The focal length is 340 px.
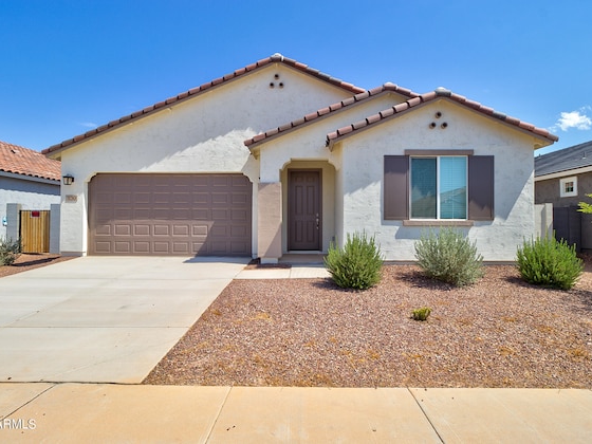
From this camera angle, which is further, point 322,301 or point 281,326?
point 322,301

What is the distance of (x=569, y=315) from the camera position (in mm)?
4836

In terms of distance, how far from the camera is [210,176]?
36.0 feet

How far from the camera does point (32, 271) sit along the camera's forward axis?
340 inches

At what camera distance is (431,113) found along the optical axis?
27.6ft

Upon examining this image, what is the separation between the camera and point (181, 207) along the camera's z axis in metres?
10.9

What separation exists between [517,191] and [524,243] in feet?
5.75

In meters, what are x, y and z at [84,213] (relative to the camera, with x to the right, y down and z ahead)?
(-6.79, -0.29, 10.87)

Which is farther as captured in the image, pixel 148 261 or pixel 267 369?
pixel 148 261

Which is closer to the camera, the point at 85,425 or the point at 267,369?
the point at 85,425

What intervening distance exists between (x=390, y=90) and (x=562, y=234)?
28.5 ft

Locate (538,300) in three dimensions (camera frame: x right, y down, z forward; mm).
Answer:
(4057, 1316, 5573)

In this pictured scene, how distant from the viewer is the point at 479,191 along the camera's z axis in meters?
8.25

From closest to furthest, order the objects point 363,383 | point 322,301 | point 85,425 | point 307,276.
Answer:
point 85,425 → point 363,383 → point 322,301 → point 307,276

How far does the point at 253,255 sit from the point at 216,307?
533 cm

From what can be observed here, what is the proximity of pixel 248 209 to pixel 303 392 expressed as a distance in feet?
27.0

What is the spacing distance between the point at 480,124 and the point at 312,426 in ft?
27.5

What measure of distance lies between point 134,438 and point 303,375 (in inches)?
59.2

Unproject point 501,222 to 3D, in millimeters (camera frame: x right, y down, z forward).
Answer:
(5134, 13, 8333)

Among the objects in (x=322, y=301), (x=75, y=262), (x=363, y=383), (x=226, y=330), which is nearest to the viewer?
(x=363, y=383)

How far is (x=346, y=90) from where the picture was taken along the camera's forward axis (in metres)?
11.1

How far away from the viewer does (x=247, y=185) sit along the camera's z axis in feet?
35.8

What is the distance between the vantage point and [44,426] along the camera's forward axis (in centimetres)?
257
